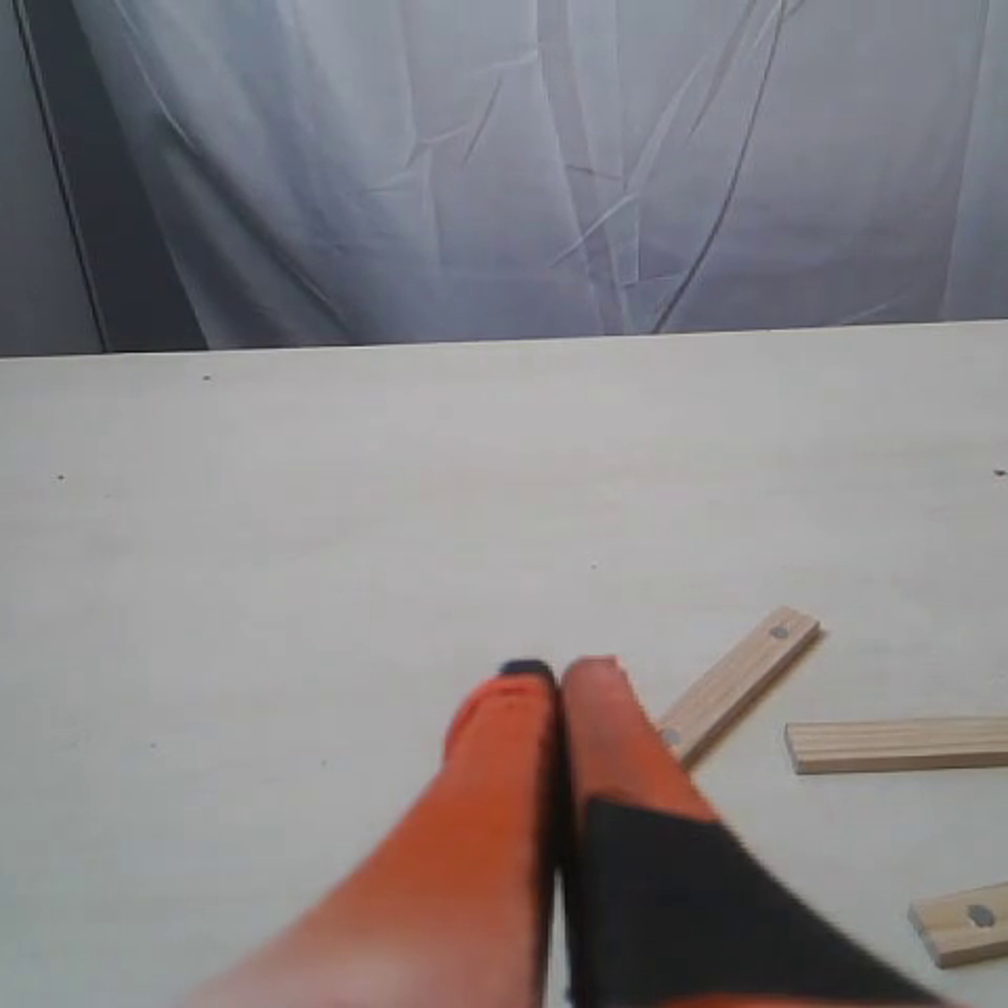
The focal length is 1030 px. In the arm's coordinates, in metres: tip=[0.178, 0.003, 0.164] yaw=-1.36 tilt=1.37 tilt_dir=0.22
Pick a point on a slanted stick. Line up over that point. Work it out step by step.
Slanted stick: at (740, 683)
Spot straight below the gripper: below the picture
Offset right in the picture ≈ 0.072 m
Offset up in the picture ≈ 0.212 m
Picture right, in the arm's axes = (cos(yaw), sin(yaw)) = (cos(-1.36), sin(-1.36)) = (0.209, -0.978)
Picture up, in the arm's axes = (-sin(yaw), cos(yaw)) = (0.978, 0.209)
Move = offset right × picture right + offset up × picture up = 0.072 × (0.209, -0.978) + 0.212 × (0.978, 0.209) = (0.222, -0.026) m
Goal = tip + move = (0.178, 0.003) + (0.222, -0.026) = (0.400, -0.023) m
Distance to move = √(0.222² + (-0.026)²) = 0.224 m
Already lined up (within 0.02 m)? 0.224 ≥ 0.02, so no
